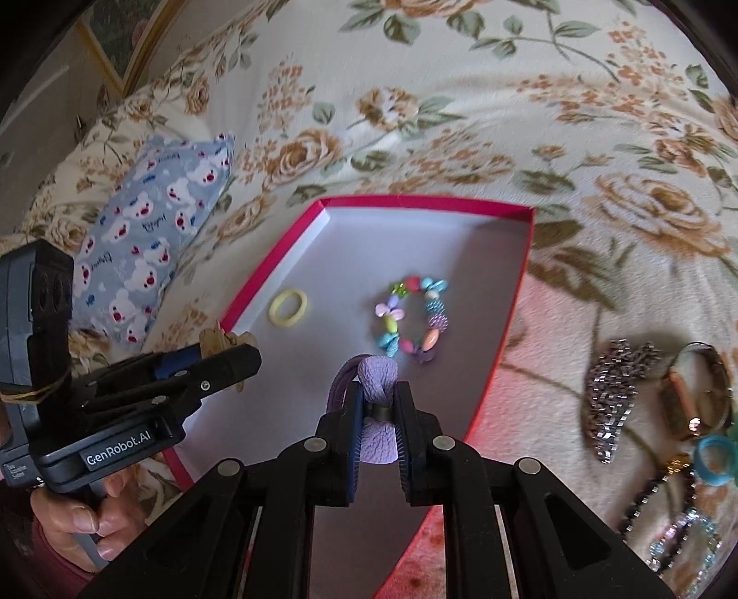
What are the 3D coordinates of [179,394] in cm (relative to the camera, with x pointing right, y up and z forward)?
(-8.7, -3.5, 10.1)

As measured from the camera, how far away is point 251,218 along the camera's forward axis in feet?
1.47

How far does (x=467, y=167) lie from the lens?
0.27m

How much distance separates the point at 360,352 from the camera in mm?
186

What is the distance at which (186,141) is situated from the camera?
0.53m

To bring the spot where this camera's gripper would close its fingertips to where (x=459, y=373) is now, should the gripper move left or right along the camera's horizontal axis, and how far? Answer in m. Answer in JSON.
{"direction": "right", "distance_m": 0.046}

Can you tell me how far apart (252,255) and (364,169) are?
199 millimetres

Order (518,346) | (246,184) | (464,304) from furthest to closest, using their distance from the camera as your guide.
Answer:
(246,184) → (464,304) → (518,346)

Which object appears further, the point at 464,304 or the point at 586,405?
the point at 464,304

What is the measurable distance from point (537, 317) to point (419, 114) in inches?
14.88

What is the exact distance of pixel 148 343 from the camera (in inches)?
15.75

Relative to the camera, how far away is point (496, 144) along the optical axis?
0.27 metres

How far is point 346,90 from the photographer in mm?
361

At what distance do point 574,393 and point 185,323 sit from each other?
460 mm

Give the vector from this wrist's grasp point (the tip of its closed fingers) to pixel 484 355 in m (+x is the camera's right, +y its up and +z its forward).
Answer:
(0.060, 0.014, 0.020)

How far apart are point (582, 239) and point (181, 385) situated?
266 millimetres

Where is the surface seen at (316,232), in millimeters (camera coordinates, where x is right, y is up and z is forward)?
(-61, 87, 283)

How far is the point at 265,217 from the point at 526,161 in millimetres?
382

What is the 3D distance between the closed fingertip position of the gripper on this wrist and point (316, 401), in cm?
6.5

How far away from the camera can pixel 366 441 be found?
0.379 feet

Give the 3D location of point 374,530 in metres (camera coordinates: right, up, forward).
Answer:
(0.000, -0.111, 0.116)

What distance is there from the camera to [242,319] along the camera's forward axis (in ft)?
0.78

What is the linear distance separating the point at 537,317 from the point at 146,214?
2.199ft

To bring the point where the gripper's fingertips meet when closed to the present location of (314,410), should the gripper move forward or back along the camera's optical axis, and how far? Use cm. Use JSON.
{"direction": "forward", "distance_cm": 4.5}

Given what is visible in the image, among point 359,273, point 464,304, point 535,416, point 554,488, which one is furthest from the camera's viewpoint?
point 359,273

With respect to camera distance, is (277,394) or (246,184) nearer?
(277,394)

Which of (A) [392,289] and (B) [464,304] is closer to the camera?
(B) [464,304]
